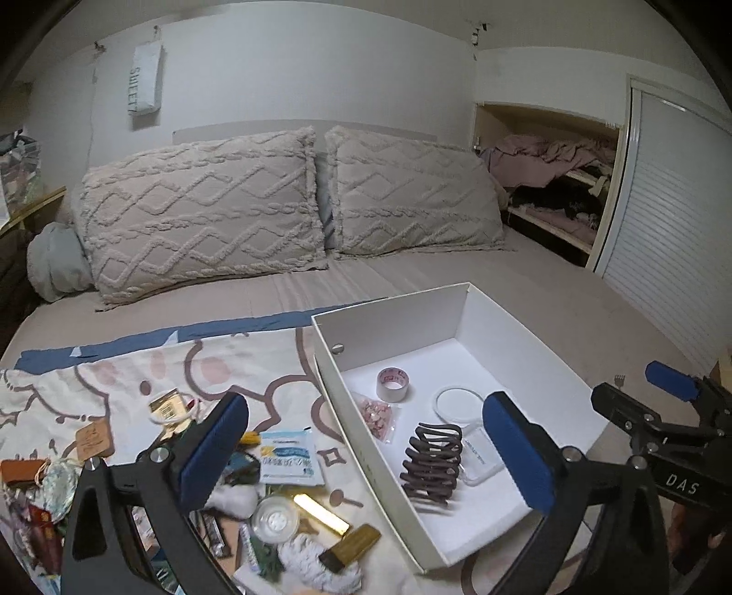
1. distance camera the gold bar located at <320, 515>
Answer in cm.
Somewhere near 23.6 centimetres.
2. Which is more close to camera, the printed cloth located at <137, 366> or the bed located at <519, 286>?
The printed cloth is closer.
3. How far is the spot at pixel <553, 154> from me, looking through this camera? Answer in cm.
Roughly 86.3 centimetres.
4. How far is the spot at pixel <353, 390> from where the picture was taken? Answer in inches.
Close to 15.4 inches.
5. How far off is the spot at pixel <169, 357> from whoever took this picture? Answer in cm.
It's roughly 36.1 centimetres from the lens.
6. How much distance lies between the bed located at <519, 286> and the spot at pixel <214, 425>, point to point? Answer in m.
roughly 0.812 metres
